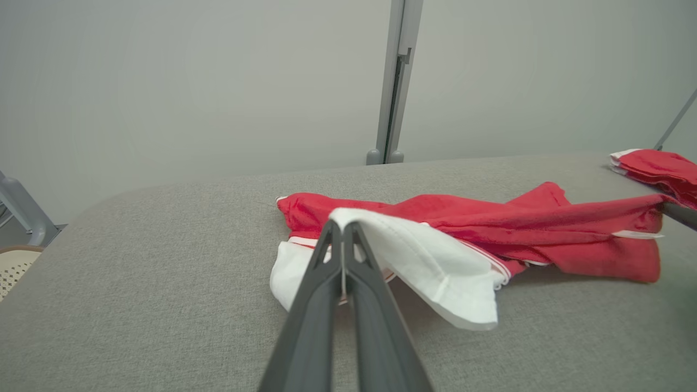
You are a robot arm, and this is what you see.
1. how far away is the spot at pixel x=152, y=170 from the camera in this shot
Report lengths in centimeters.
About 70 cm from the camera.
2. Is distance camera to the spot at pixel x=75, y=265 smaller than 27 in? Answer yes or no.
yes
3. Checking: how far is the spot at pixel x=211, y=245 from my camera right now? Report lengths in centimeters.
That's 29 cm.
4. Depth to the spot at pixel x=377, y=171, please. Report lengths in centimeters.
The camera is 44 cm from the spot at pixel x=377, y=171.
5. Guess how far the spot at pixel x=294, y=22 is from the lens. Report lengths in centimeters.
I'd estimate 55 cm.
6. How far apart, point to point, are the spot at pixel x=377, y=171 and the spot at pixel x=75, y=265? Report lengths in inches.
I'd say 16 in.
